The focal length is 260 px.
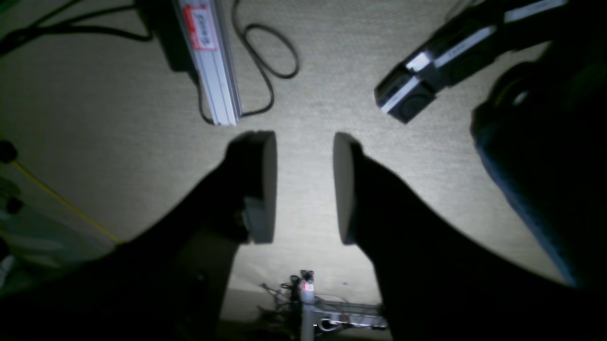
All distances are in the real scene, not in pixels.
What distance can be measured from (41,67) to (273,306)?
1360 mm

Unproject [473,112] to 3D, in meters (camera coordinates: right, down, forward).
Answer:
(0.405, -0.142, 0.622)

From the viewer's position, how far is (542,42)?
0.493 metres

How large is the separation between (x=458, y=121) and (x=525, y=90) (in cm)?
14.2

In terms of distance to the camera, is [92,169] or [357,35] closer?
[357,35]

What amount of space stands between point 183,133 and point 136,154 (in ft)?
0.688

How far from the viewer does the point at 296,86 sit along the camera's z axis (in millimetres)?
626

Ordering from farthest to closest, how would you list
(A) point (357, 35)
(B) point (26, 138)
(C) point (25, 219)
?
(C) point (25, 219) → (B) point (26, 138) → (A) point (357, 35)

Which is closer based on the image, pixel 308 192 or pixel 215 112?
pixel 215 112

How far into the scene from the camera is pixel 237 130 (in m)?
0.725

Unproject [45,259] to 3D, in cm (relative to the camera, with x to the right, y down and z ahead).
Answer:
(-139.6, 47.7, 137.7)

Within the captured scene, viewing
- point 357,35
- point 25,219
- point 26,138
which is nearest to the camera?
point 357,35

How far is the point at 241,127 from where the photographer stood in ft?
2.345

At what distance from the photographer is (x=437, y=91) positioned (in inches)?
22.93

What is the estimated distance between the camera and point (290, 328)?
148.3 cm

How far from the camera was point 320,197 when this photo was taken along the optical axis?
33.93 inches

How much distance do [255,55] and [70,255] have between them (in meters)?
1.504

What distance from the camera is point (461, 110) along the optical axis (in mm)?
627

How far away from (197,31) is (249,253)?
86.5 cm

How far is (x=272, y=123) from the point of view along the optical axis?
2.289 feet

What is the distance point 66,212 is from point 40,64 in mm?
694

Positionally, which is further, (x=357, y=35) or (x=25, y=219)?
(x=25, y=219)

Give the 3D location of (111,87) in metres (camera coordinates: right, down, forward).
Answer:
(-0.528, -0.229, 0.706)
